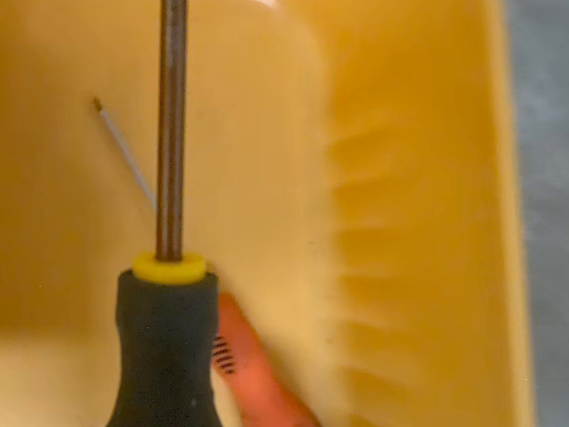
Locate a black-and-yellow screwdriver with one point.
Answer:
(161, 354)

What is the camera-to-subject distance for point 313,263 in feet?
0.58

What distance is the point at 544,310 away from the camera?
246 millimetres

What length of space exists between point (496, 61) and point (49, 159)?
0.418 ft

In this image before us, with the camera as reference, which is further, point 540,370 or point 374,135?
point 540,370

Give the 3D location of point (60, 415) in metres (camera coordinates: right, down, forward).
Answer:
(-0.069, 0.059, 0.129)

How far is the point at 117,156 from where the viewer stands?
140 mm

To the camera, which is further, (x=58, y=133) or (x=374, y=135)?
(x=374, y=135)

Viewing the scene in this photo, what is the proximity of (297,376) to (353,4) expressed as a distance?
4.78 inches

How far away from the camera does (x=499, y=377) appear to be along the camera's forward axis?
138 mm

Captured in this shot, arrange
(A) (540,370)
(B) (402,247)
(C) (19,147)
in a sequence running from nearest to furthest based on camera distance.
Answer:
(C) (19,147) → (B) (402,247) → (A) (540,370)

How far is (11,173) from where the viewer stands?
121 millimetres

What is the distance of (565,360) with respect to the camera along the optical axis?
0.25 m

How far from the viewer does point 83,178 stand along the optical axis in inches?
5.26

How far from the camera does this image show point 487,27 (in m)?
0.14

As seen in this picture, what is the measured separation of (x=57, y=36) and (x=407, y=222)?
0.404ft

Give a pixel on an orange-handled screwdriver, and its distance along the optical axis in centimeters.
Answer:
(268,417), 14.6 centimeters

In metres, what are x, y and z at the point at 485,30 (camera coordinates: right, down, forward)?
(0.050, -0.045, 0.138)

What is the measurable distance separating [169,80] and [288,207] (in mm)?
99
